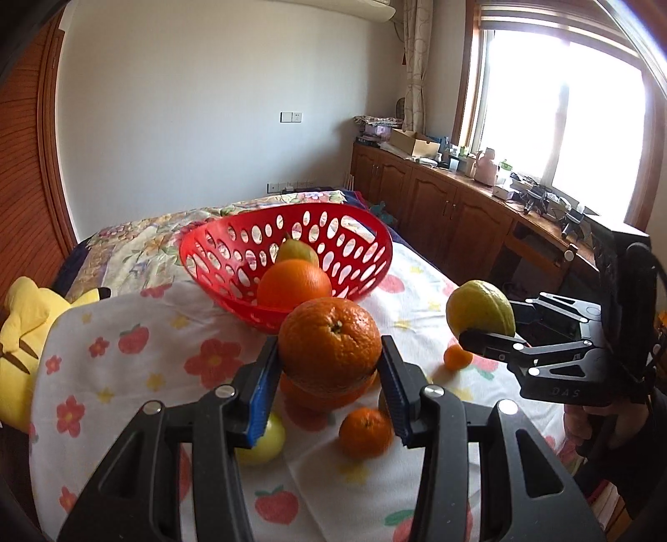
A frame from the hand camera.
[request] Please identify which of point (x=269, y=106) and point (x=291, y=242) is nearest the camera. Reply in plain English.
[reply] Point (x=291, y=242) is closest.
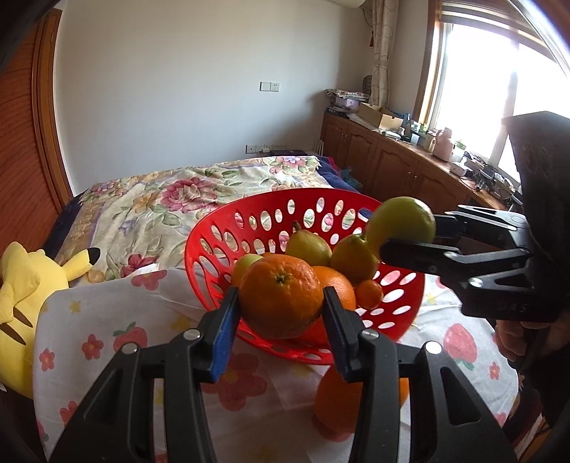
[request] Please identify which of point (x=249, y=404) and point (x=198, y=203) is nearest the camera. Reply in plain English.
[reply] Point (x=249, y=404) is closest.
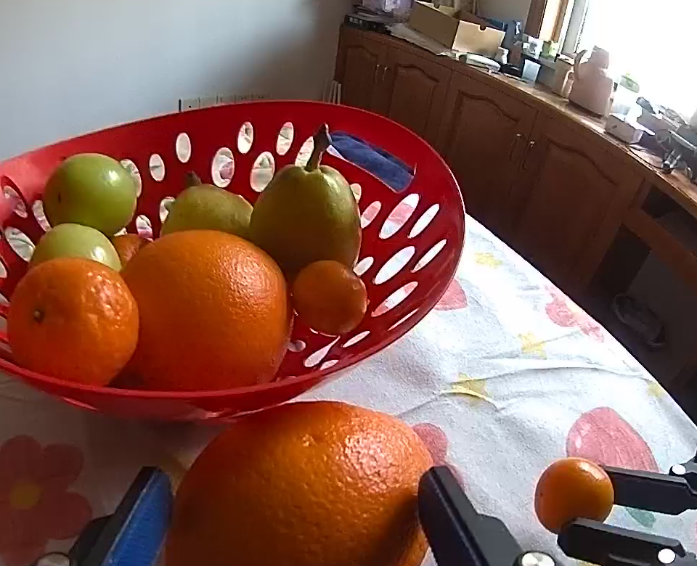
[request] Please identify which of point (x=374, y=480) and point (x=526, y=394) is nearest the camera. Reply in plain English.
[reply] Point (x=374, y=480) is closest.
